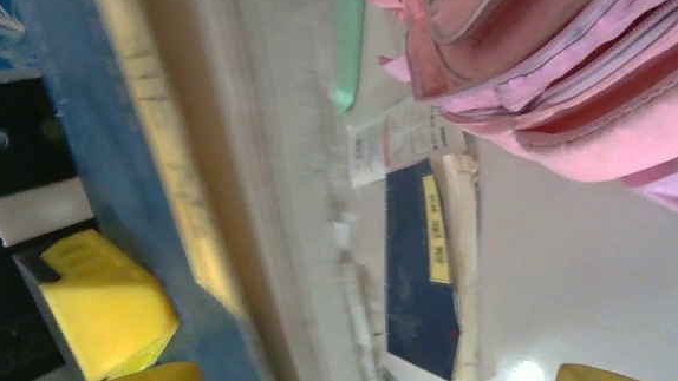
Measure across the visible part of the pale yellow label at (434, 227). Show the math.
Actual size: about 9.1 cm
Endpoints: (429, 176), (441, 281)
Apparent size = sqrt((441 - 429)^2 + (281 - 176)^2) = 106 px
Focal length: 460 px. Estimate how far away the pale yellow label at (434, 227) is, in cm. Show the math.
Depth = focal length * actual size / apparent size = 460 * 9.1 / 106 = 39.5 cm
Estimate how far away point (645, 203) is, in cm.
25.9
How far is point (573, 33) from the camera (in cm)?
20.0
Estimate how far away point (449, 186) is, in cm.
37.8
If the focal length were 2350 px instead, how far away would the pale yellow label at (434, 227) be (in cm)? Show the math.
Depth = focal length * actual size / apparent size = 2350 * 9.1 / 106 = 201.7 cm
